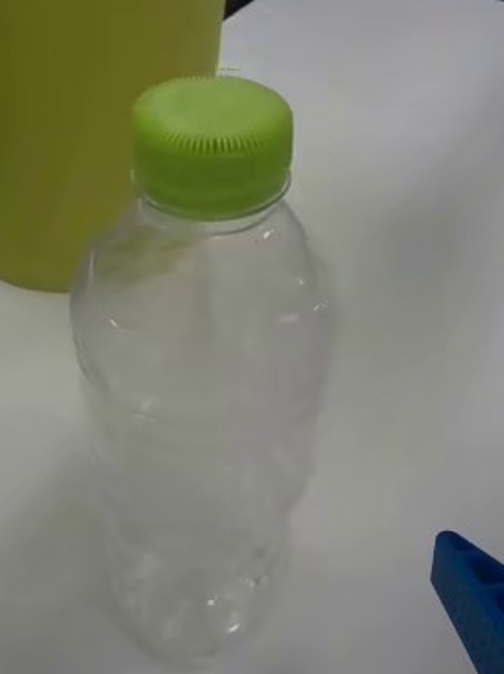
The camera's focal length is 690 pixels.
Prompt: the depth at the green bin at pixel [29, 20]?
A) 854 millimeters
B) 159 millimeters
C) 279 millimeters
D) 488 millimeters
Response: C)

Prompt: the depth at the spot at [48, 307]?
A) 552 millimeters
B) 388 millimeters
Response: B)

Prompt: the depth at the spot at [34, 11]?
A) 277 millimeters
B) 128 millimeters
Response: A)

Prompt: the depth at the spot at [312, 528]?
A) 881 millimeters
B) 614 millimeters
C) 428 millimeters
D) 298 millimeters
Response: D)

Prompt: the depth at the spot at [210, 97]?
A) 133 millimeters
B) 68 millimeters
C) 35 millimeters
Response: A)

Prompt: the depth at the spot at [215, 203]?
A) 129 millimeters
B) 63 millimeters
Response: A)

